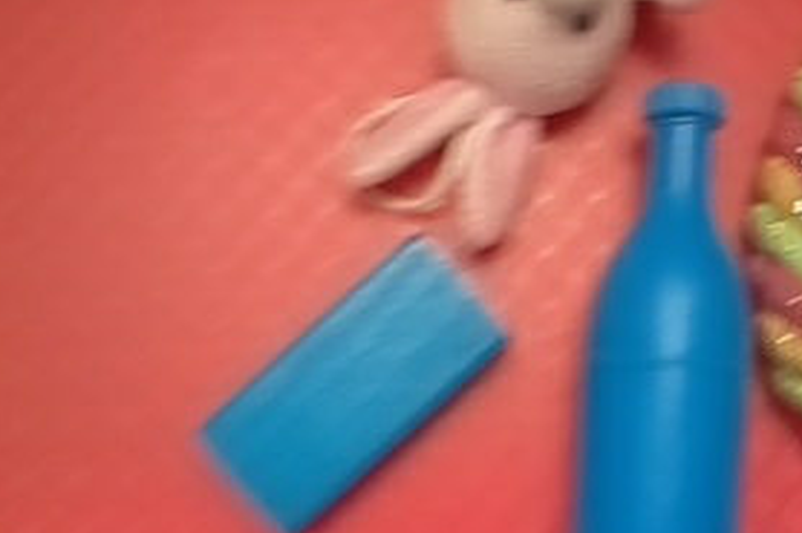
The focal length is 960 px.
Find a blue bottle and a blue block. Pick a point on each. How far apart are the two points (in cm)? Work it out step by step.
Blue bottle: pixel (670, 324), depth ~ 18.0 cm
Blue block: pixel (408, 338), depth ~ 19.3 cm
Offset across the image ~ 5.0 cm
Depth offset = 19.3 - 18.0 = 1.3 cm
Total distance = sqrt(offset across the image**2 + depth offset**2) = sqrt(5.0**2 + 1.3**2) = 5.2 cm
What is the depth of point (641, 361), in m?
0.180
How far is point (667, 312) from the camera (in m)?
0.181
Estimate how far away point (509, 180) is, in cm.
20.0
